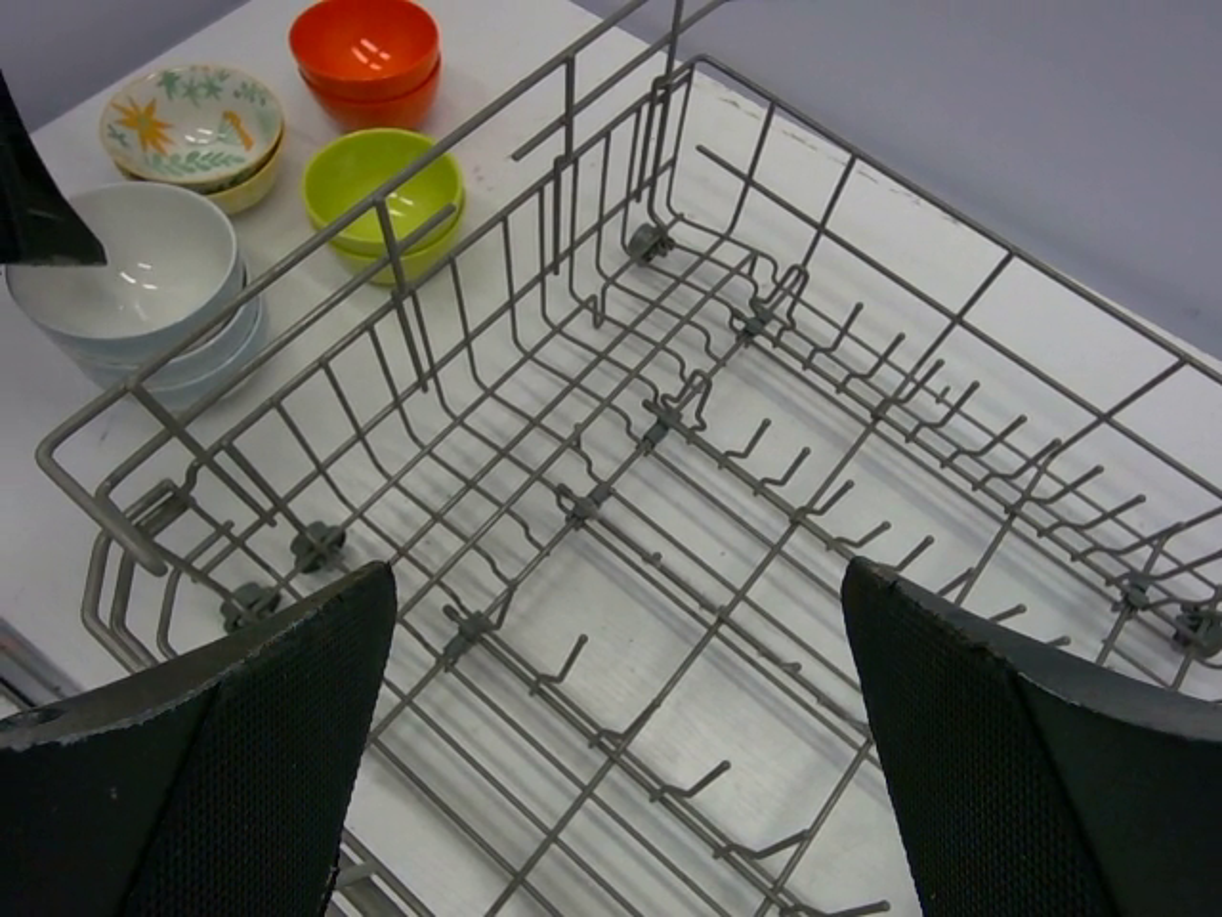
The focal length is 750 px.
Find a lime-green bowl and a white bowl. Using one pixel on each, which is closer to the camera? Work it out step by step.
Lime-green bowl: pixel (363, 161), depth ~ 55.6 cm
White bowl: pixel (172, 276), depth ~ 50.1 cm
Depths: 50.1 < 55.6
Closer to the camera: white bowl
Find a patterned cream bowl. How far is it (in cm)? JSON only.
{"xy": [197, 125], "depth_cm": 57.8}
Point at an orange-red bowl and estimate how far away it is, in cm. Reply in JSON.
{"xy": [358, 48], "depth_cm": 61.4}
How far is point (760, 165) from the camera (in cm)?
65.9
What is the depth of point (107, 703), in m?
0.08
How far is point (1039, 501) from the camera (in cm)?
52.3
